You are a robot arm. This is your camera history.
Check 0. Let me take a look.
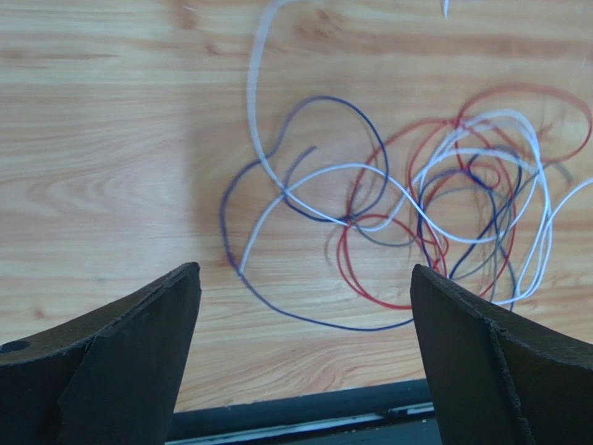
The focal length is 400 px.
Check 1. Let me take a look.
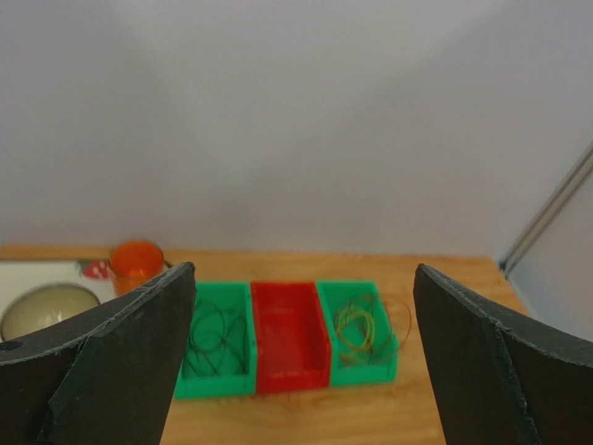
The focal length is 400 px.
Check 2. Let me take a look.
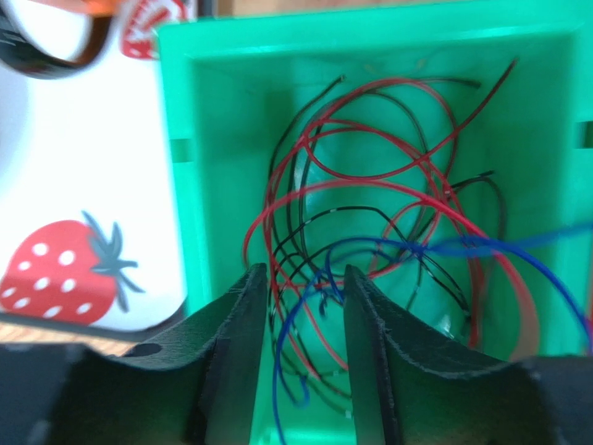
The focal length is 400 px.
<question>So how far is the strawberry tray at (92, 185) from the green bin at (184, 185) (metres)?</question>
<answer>approximately 0.118m</answer>
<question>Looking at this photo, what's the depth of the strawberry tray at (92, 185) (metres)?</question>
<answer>approximately 0.213m</answer>
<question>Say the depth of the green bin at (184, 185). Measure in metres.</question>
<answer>approximately 0.121m</answer>
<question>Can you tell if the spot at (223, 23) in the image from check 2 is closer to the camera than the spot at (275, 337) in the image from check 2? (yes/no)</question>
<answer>yes</answer>
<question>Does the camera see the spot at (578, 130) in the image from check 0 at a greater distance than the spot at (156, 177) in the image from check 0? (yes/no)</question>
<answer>yes</answer>
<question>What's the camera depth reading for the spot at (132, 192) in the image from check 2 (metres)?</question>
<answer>approximately 0.209m</answer>
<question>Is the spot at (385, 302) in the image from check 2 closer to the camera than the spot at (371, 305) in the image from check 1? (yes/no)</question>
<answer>yes</answer>
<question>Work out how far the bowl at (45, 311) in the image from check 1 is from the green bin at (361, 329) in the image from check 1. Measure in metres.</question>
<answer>approximately 0.545m</answer>
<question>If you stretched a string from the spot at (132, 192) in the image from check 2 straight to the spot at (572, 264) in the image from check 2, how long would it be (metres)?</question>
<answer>approximately 0.192m</answer>
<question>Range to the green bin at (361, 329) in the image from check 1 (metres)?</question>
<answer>approximately 0.777m</answer>
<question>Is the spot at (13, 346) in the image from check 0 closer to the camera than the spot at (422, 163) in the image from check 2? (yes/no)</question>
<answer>yes</answer>
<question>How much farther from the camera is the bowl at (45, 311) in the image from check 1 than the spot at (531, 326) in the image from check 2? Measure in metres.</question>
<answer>0.510m</answer>
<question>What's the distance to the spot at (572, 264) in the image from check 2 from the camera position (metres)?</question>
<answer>approximately 0.106m</answer>
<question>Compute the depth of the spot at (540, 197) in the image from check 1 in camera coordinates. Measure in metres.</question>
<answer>approximately 0.906m</answer>
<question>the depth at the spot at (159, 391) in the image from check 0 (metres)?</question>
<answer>approximately 0.111m</answer>
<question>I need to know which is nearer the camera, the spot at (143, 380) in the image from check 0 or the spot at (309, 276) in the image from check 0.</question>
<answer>the spot at (143, 380) in the image from check 0</answer>
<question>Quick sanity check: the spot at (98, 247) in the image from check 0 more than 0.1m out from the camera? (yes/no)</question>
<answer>yes</answer>
